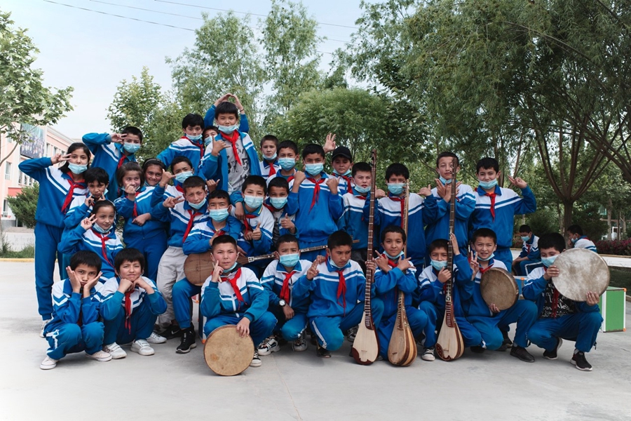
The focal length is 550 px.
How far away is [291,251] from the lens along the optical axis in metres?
5.56

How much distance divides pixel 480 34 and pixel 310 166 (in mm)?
6420

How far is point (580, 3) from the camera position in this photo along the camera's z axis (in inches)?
403

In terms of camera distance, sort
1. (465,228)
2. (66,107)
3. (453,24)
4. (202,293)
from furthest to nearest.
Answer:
(66,107), (453,24), (465,228), (202,293)

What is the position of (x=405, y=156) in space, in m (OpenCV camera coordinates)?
(2.85, -1.70, 17.53)

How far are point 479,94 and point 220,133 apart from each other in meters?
6.49

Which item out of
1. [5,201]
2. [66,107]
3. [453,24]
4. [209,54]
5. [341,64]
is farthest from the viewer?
[5,201]

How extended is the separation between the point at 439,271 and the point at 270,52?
27266mm

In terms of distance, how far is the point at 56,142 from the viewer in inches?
2260

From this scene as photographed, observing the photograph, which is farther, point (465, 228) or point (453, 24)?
point (453, 24)

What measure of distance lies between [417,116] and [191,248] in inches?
486

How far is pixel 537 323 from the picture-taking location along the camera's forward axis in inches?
224

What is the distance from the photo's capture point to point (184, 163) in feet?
20.7

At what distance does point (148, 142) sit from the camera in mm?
21281

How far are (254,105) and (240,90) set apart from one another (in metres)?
2.31

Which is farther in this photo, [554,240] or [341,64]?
[341,64]

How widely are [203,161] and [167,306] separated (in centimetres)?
170

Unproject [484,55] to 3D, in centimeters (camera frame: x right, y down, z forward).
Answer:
(330, -301, 1079)

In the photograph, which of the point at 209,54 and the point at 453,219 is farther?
the point at 209,54

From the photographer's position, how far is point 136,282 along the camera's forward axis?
5.33 m

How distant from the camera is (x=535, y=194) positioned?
110 feet

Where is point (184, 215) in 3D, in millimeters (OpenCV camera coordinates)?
(-1426, 57, 6004)

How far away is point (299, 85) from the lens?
30812 millimetres
